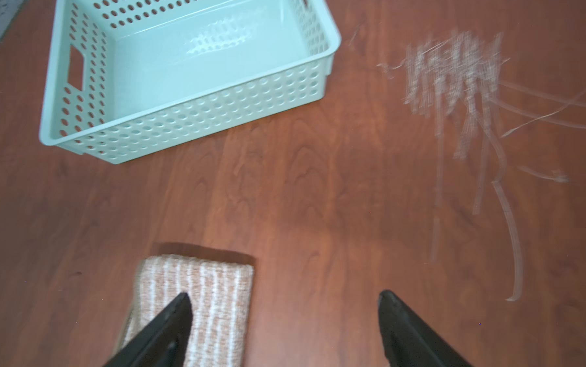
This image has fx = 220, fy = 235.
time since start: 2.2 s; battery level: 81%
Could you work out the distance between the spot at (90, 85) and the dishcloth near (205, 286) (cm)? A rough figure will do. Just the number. 32
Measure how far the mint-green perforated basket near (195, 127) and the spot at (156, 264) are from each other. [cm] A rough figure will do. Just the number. 16
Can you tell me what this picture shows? A pale green plastic basket with small holes and a folded, textured cloth sit on a scratched reddish-brown wood surface, with two dark gripper fingers at the bottom edge.
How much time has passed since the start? 2.2 s
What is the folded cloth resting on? The folded cloth is on the brown wooden surface.
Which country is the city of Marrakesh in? Morocco
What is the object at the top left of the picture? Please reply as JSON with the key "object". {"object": "pale green plastic basket with holes"}
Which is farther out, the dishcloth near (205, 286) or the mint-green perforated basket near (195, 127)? mint-green perforated basket
